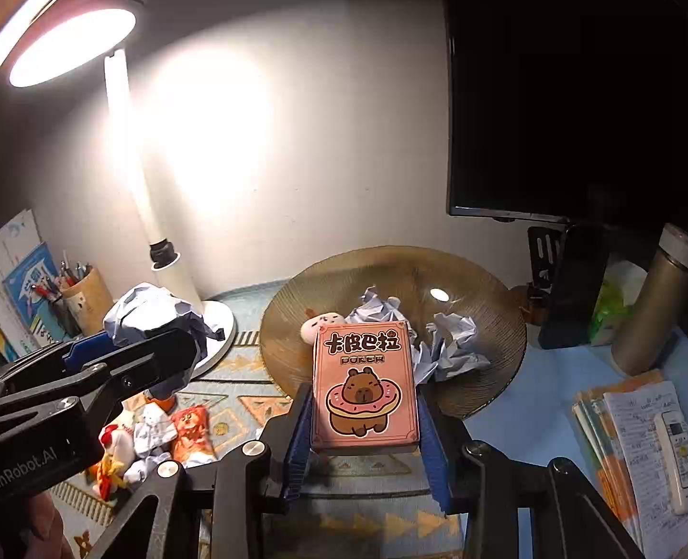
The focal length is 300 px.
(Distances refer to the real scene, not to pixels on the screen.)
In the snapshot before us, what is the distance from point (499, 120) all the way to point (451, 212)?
0.337 feet

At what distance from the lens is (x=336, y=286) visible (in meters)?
0.396

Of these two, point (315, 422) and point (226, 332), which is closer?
point (315, 422)

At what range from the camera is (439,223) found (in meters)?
0.382

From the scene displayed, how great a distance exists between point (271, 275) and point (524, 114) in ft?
1.273

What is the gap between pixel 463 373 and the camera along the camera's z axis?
261 millimetres

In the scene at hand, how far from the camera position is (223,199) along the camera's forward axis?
37.7cm

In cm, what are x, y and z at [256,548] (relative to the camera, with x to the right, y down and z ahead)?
(-1.9, 5.4, 3.9)

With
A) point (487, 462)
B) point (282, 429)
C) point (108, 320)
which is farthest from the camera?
point (108, 320)

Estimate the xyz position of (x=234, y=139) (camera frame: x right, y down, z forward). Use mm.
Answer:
(-142, -183, 332)

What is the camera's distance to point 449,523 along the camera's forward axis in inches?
6.44

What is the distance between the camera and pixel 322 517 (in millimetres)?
183

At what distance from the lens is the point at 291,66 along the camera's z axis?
282 millimetres

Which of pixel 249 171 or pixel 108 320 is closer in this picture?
pixel 108 320

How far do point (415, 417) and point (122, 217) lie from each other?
51.9 centimetres

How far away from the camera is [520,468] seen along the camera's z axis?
5.7cm

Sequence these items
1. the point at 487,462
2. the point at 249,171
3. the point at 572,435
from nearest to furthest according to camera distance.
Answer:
1. the point at 487,462
2. the point at 572,435
3. the point at 249,171

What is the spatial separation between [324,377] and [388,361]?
0.027 meters

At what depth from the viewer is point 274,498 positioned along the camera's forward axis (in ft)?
0.194

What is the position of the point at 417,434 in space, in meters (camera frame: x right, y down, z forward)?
(0.027, 0.056, 0.094)

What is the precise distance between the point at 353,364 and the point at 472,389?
166 millimetres

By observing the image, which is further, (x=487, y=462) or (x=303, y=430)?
(x=303, y=430)

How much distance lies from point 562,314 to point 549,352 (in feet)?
0.177
